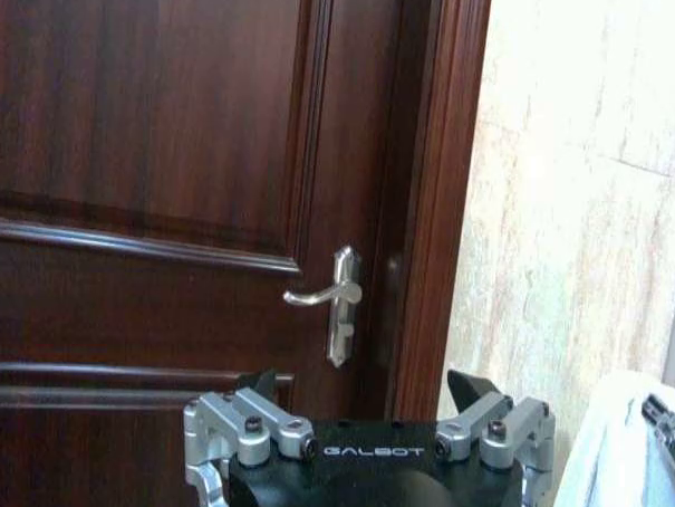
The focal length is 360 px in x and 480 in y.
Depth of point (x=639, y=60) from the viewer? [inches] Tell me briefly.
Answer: It's roughly 23.1 in from the lens.
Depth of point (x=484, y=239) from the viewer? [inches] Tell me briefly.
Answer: It's roughly 21.2 in from the lens.
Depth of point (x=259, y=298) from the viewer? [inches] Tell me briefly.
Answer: It's roughly 21.8 in from the lens.
